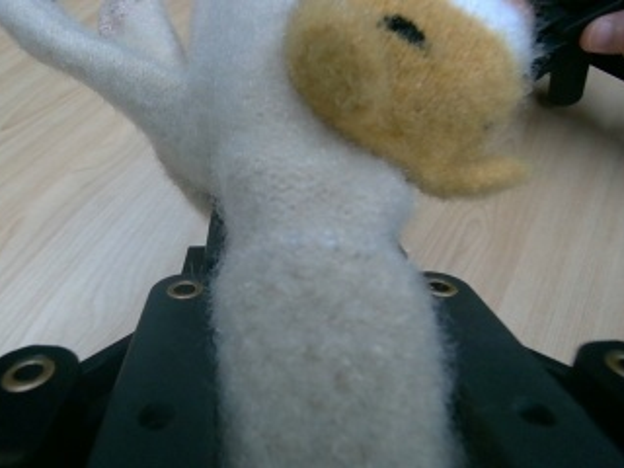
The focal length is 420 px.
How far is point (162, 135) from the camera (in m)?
0.095
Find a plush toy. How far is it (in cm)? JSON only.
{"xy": [330, 102], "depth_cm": 6.9}
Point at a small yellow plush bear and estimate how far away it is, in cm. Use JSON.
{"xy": [410, 77], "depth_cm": 6.5}
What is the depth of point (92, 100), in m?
0.306
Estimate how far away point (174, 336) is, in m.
0.071
